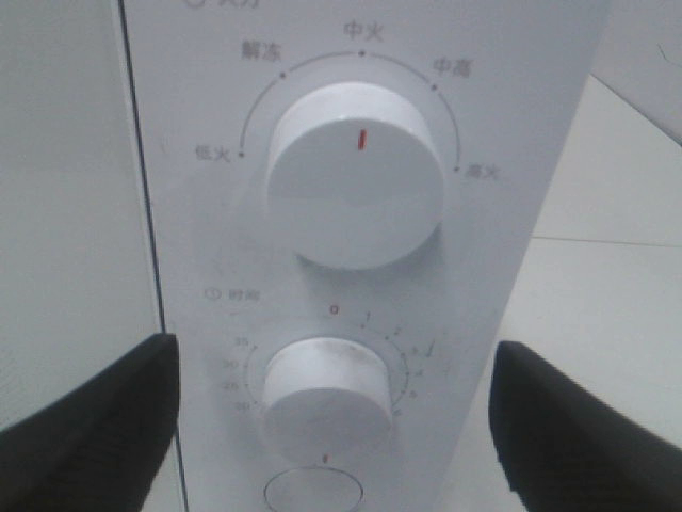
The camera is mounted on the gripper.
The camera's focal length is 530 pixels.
Q1. Report the point-to-point distance between the larger power knob at (354,177) and the round button at (315,492).
1: 83 millimetres 2: 136 millimetres
A1. 2

Q2. For my depth test, please say which of the larger power knob at (354,177) and the round button at (315,492) is the farther object.
1: the round button 2: the larger power knob
A2. 1

Q3. what depth is pixel (617,483) at
1: 76 millimetres 2: 36 millimetres
A3. 1

Q4. How much more distant from the viewpoint is pixel (570,25) than pixel (44,417)?
1: 50 millimetres 2: 27 millimetres
A4. 2

Q5. whats closer to the camera pixel (208,166) or pixel (631,323)
1: pixel (208,166) 2: pixel (631,323)
A5. 1

Q6. Which object, pixel (360,200) or pixel (63,251), has more distance to the camera?
1: pixel (63,251) 2: pixel (360,200)
A6. 1

